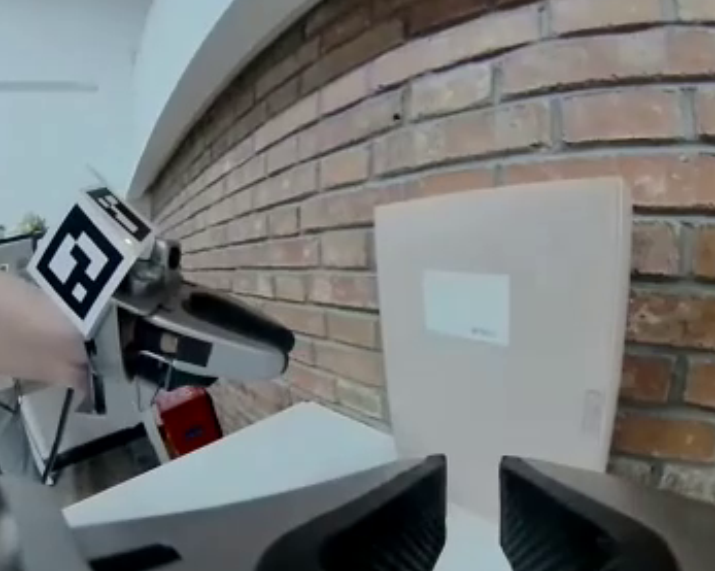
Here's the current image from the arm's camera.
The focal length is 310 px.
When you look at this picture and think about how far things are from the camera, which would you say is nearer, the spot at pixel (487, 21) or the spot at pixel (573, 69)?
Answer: The spot at pixel (573, 69).
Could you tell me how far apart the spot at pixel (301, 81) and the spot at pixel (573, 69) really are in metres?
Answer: Approximately 0.471 m.
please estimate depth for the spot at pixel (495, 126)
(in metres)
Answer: Approximately 0.285 m.
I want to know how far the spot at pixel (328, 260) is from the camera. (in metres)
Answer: Approximately 0.518 m.
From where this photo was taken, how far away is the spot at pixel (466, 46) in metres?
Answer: Approximately 0.298 m.
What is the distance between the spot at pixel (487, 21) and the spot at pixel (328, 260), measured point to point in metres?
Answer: Approximately 0.393 m.
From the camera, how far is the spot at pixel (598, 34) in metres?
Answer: Approximately 0.191 m.
